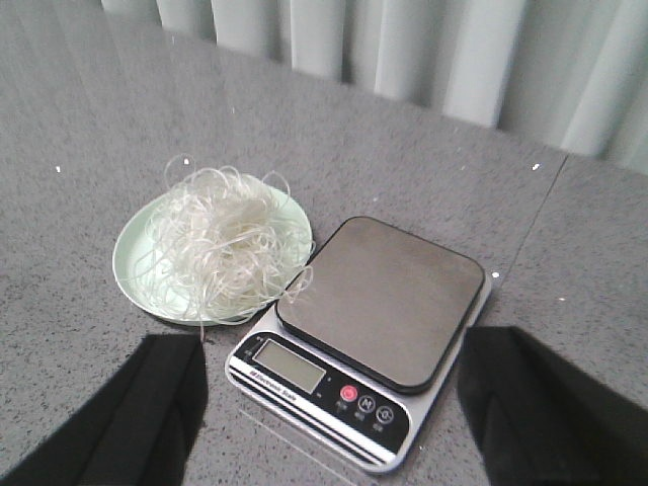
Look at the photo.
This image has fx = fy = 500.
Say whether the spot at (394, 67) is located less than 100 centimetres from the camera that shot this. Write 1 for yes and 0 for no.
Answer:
1
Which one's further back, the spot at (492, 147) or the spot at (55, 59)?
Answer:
The spot at (55, 59).
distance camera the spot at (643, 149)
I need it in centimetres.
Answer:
59.0 centimetres.
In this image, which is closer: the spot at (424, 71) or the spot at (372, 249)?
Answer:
The spot at (372, 249).
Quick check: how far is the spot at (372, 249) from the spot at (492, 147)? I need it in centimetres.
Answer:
27.2 centimetres.
